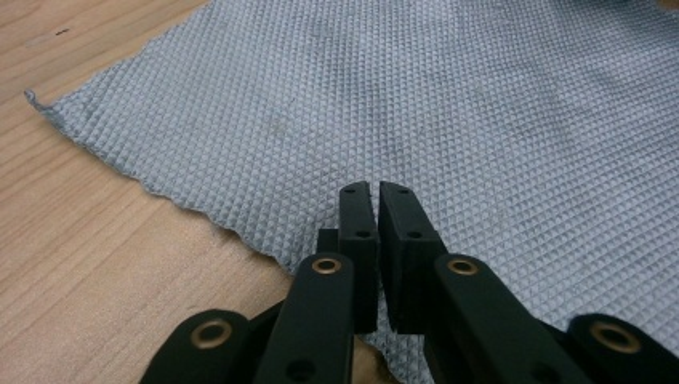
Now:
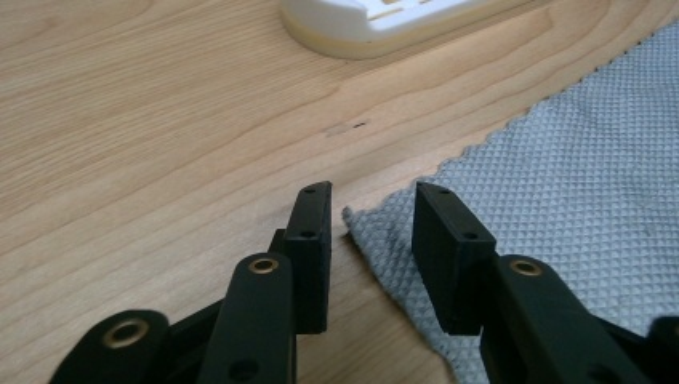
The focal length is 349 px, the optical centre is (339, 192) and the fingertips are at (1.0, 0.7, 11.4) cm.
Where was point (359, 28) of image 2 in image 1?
out of view
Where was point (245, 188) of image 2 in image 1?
out of view
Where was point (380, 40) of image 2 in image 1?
out of view
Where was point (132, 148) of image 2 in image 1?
out of view
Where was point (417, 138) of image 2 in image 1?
[121, 31]
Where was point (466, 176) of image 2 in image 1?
[164, 48]
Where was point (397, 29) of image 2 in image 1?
out of view
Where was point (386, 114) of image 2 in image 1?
[90, 18]
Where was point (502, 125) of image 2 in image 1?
[203, 4]
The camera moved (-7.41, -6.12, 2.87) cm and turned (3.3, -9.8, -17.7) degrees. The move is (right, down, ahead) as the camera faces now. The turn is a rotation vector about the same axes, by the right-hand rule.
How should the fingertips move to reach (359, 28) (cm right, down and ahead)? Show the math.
Match in image 1: out of view, so can't triangulate
Depth by eye ≈ 14.3 cm
Right of the camera = (x - centre x) × depth / focal length = (359 - 339) × 14.3 / 349 = 0.8 cm
Down from the camera = (y - centre y) × depth / focal length = (28 - 192) × 14.3 / 349 = -6.7 cm
From the fingertips = (right, down, depth) - fingertips = (0.8, -6.7, 14.3) - (1.0, 0.7, 11.4) = (-0.2, -7.4, 2.9) cm
Between the fingers? no
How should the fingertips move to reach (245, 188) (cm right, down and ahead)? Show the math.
Match in image 1: out of view, so can't triangulate
Depth by eye ≈ 12.0 cm
Right of the camera = (x - centre x) × depth / focal length = (245 - 339) × 12.0 / 349 = -3.2 cm
Down from the camera = (y - centre y) × depth / focal length = (188 - 192) × 12.0 / 349 = -0.1 cm
From the fingertips = (right, down, depth) - fingertips = (-3.2, -0.1, 12.0) - (1.0, 0.7, 11.4) = (-4.2, -0.8, 0.6) cm
Between the fingers? maybe
